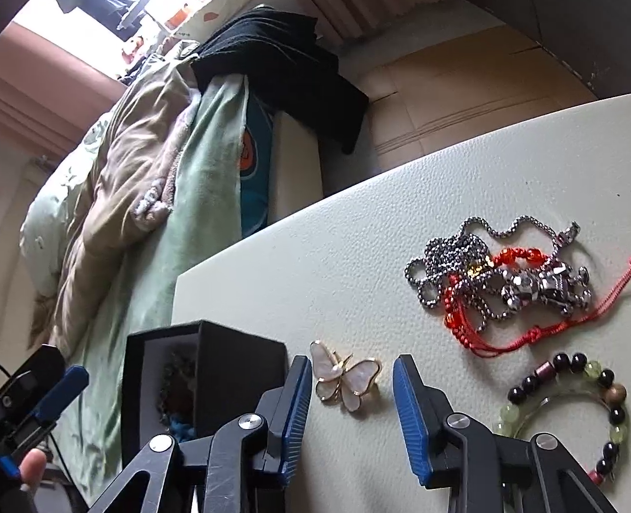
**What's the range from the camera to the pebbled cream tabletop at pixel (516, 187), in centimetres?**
Roughly 12.2 centimetres.

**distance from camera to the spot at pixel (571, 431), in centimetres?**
Its depth is about 6.9 centimetres.

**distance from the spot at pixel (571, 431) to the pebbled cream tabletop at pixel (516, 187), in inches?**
Roughly 4.5 inches in a straight line.

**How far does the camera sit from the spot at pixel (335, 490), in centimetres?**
11.7 centimetres from the camera.

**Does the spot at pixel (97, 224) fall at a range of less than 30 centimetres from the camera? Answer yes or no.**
no

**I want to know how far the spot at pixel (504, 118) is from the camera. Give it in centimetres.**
I'd estimate 60.8 centimetres.

